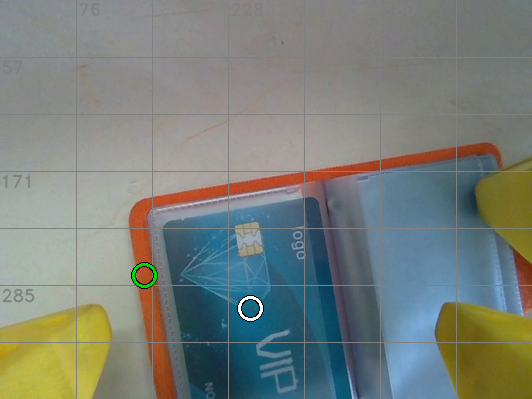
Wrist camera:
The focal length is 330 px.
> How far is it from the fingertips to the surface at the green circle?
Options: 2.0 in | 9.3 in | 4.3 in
2.0 in
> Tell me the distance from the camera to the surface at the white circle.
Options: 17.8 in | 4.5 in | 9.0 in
4.5 in
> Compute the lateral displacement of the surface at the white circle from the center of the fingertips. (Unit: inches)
0.3 in left
